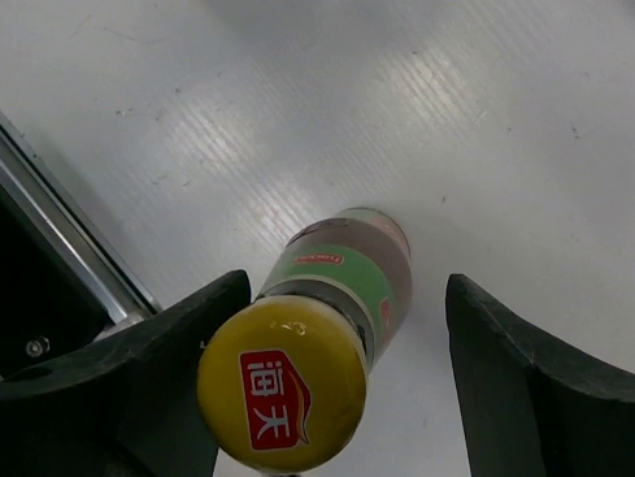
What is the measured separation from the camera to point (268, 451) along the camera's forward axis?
9.8 cm

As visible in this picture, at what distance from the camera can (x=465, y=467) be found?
11.08 inches

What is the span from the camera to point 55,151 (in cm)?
30.5

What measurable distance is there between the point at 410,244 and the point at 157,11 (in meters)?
0.189

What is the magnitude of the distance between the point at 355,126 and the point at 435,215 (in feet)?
0.209

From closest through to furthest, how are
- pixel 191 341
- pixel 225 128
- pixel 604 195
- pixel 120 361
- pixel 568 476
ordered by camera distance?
pixel 568 476 → pixel 120 361 → pixel 191 341 → pixel 604 195 → pixel 225 128

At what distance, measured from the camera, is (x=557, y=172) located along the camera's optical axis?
0.834ft

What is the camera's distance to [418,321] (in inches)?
10.90

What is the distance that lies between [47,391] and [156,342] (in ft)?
0.096

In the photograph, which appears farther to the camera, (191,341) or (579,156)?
(579,156)

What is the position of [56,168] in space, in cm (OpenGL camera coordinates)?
(-15.0, 4.1, -30.6)

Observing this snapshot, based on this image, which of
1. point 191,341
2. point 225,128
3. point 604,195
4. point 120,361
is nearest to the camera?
point 120,361

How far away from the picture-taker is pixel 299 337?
0.096 meters

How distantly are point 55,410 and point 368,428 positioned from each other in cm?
24.8

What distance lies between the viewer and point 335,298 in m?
0.117

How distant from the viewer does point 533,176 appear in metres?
0.257

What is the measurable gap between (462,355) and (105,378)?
8.2 centimetres

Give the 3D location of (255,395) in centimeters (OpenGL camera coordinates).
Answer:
(-1.1, -2.9, -9.7)

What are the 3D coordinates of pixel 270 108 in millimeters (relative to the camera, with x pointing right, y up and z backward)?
(-25, 71, -278)

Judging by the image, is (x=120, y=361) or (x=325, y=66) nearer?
(x=120, y=361)

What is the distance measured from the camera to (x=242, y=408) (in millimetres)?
98

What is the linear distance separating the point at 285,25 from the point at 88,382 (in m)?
0.240
